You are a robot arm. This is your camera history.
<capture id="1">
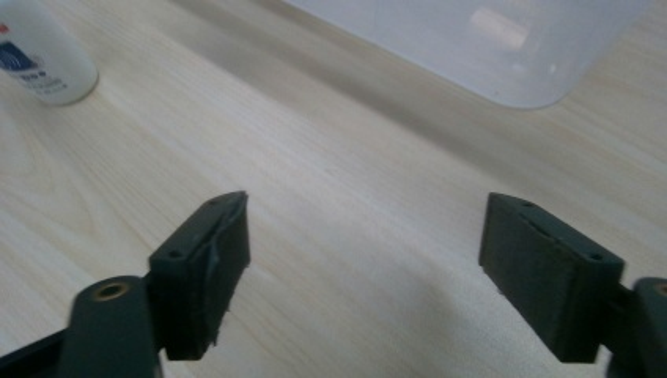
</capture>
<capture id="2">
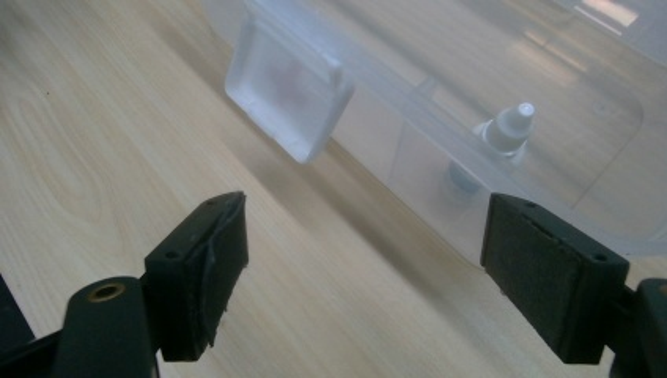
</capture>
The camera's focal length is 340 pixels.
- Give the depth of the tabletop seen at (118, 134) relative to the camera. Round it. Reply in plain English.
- 0.24 m.
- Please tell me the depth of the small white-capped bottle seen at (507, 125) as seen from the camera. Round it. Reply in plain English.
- The camera is 0.15 m from the small white-capped bottle seen at (507, 125).
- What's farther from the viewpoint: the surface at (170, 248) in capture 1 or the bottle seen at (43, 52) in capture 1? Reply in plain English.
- The more distant is the bottle seen at (43, 52) in capture 1.
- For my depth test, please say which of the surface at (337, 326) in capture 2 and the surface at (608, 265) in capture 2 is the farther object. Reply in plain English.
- The surface at (337, 326) in capture 2 is the more distant one.
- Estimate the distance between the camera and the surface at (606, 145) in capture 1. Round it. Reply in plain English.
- 0.15 m, roughly.
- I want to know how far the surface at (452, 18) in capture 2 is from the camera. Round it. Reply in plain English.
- Maybe 0.27 m.
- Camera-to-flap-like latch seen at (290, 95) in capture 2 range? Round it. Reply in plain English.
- 0.17 m or so.
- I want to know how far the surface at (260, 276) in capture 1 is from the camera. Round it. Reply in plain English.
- The surface at (260, 276) in capture 1 sits about 0.13 m away.
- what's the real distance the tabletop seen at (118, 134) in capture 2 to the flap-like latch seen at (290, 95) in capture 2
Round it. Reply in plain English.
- About 0.15 m apart.
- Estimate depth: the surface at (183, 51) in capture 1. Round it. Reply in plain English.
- It's roughly 0.18 m from the lens.
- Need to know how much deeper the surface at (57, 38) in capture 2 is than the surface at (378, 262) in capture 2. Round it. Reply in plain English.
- 0.07 m farther.
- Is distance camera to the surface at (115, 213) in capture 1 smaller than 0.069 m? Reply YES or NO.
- NO
